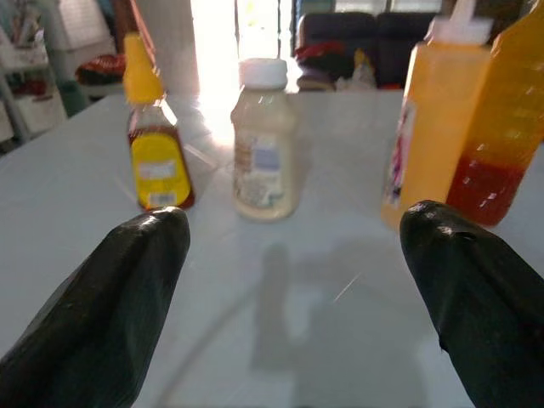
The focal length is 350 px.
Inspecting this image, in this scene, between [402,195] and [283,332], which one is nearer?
[283,332]

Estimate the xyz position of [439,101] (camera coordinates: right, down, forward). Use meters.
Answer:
(0.119, -0.075, 0.248)

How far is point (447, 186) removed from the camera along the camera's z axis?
11.25 inches

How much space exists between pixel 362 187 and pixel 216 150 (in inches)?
8.25

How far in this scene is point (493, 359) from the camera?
0.064 m

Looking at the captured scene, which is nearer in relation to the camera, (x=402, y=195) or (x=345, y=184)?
(x=402, y=195)

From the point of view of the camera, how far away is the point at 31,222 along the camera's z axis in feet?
1.100

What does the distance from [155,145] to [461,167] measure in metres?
0.276

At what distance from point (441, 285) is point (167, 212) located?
0.070m

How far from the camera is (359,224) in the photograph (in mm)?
324

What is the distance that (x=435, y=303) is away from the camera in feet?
0.272

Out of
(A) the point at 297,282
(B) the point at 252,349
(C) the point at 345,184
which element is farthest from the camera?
(C) the point at 345,184

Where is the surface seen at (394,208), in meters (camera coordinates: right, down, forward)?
(0.108, 0.003, 0.309)

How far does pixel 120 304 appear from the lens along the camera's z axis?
62mm

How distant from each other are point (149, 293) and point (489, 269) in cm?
6.9

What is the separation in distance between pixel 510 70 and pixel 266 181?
0.675ft

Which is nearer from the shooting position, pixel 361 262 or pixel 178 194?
pixel 361 262

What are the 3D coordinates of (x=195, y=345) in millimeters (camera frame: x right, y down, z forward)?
(-50, 88, 217)

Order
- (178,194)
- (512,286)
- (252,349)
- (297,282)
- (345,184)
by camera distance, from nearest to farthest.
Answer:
(512,286) < (252,349) < (297,282) < (178,194) < (345,184)

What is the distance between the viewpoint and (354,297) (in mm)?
250

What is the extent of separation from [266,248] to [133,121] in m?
0.159

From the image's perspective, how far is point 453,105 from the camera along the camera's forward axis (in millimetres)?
247

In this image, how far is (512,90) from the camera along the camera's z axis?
0.262m
